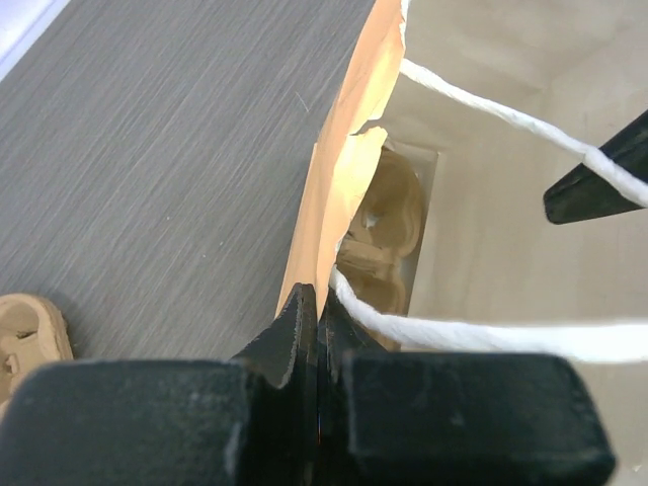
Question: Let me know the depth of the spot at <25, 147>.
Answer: 43.8 centimeters

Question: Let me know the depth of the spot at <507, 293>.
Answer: 22.7 centimeters

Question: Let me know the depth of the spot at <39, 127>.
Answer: 44.3 centimeters

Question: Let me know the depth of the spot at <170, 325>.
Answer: 39.4 centimeters

